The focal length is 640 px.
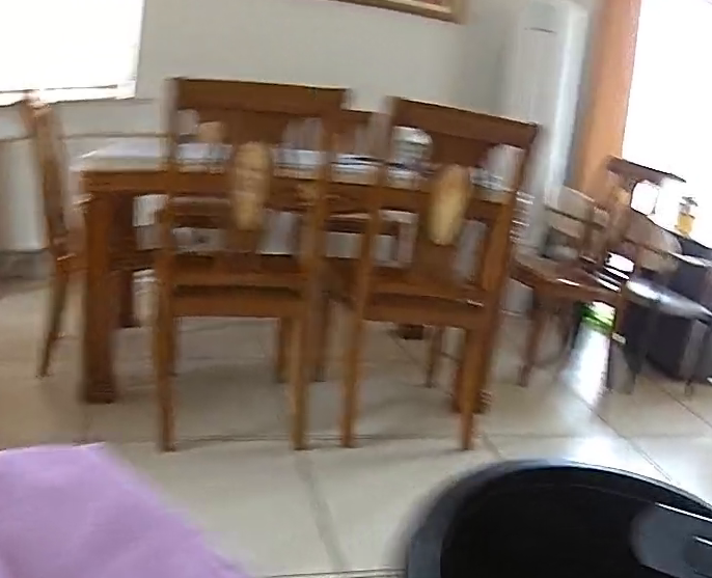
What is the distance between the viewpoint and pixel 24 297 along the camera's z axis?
2.83 m

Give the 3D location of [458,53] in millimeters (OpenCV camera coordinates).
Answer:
(611, -1429, 3620)

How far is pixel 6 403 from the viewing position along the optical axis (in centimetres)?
185.6

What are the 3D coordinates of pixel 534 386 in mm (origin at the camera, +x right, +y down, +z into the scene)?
(758, 390, 2627)

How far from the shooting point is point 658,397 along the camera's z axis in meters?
2.74

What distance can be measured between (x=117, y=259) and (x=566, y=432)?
5.502 ft

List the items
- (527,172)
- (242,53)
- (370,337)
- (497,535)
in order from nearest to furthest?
(497,535) < (527,172) < (370,337) < (242,53)

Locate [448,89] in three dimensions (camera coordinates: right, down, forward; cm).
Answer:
(55.2, -120.3, 366.5)

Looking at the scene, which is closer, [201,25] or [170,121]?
[170,121]

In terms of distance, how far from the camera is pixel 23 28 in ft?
9.80

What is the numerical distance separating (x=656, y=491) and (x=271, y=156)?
4.358ft

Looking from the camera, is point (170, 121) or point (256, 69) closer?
point (170, 121)

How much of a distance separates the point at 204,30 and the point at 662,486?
340.8 cm

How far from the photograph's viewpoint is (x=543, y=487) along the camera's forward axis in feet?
1.29

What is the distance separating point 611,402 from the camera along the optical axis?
2597mm

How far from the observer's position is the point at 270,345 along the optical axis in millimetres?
2576

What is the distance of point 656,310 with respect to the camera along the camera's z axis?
274.3 centimetres

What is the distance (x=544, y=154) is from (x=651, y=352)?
4.058 feet

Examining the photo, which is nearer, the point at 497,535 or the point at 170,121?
the point at 497,535

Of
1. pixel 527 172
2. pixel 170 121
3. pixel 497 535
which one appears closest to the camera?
pixel 497 535

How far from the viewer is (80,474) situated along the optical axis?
1.086ft

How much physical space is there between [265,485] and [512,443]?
911mm

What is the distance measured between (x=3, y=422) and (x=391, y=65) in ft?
9.18
